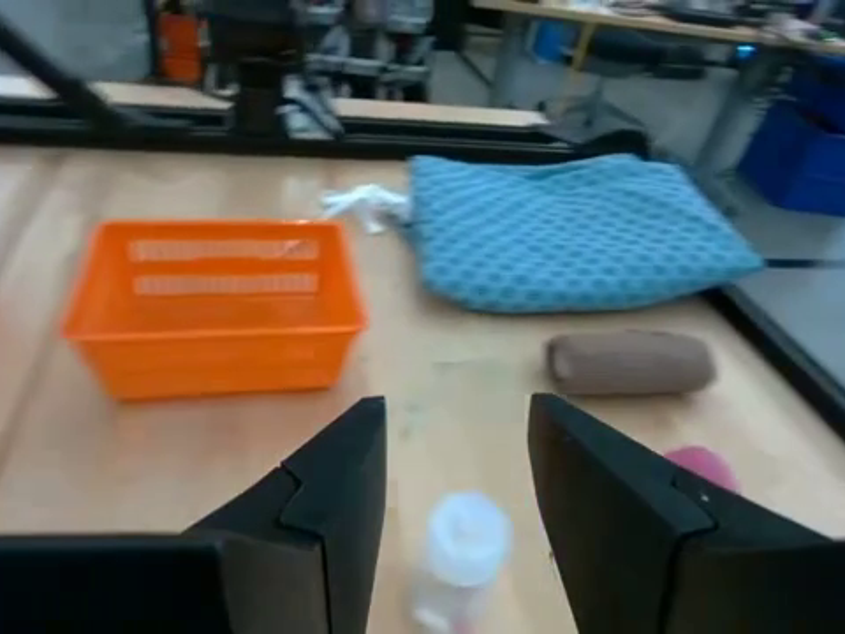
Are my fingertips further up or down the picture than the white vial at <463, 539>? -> up
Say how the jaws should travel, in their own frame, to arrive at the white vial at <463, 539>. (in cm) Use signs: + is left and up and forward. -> (-1.3, -9.3, 7.3)
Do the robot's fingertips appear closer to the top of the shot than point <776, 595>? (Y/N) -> Y
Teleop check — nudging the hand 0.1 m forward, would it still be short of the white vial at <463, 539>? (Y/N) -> N
